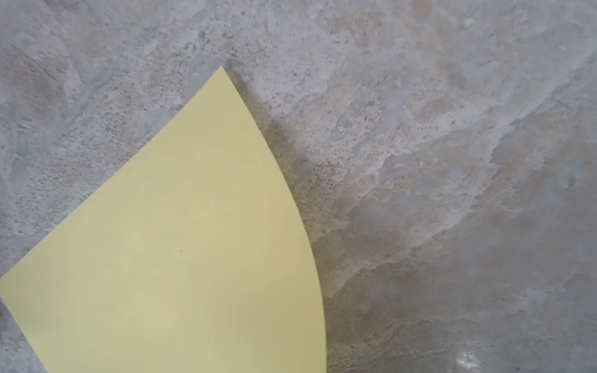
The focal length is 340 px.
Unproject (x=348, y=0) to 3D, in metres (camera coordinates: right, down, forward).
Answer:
(0.019, -0.064, 0.136)

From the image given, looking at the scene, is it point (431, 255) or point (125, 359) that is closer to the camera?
point (431, 255)

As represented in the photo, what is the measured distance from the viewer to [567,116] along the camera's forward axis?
0.381ft

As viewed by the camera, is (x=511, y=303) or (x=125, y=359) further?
(x=125, y=359)

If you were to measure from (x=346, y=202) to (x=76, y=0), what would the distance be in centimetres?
14.3

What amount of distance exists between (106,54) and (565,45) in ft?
0.588

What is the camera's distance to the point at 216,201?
5.47 inches

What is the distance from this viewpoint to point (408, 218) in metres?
0.126

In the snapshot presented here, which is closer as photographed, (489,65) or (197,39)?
(489,65)

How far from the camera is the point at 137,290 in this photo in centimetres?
14.4

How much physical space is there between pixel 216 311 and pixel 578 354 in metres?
0.137

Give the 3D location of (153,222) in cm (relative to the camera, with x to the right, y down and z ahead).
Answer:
(-6.0, 1.5, 14.5)

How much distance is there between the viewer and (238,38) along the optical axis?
14.4 centimetres

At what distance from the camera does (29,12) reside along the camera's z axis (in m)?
0.169

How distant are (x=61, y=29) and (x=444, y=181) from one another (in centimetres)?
17.4

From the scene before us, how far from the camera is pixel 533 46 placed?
0.120 metres

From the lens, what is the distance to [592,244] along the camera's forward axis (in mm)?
112
